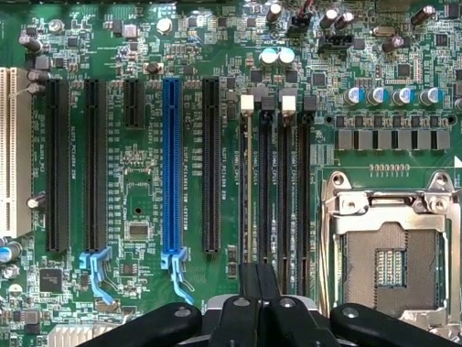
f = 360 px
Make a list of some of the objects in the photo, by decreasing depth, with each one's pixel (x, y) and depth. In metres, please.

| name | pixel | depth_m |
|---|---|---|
| black PCIe slot | [57, 150] | 0.189 |
| cylindrical capacitor | [33, 45] | 0.188 |
| black PCIe slot | [210, 86] | 0.187 |
| cylindrical capacitor | [403, 96] | 0.187 |
| cylindrical capacitor | [376, 96] | 0.187 |
| cylindrical capacitor | [431, 96] | 0.186 |
| black PCIe slot | [95, 209] | 0.186 |
| cylindrical capacitor | [424, 14] | 0.184 |
| cylindrical capacitor | [274, 11] | 0.184 |
| cylindrical capacitor | [345, 19] | 0.183 |
| cylindrical capacitor | [330, 16] | 0.183 |

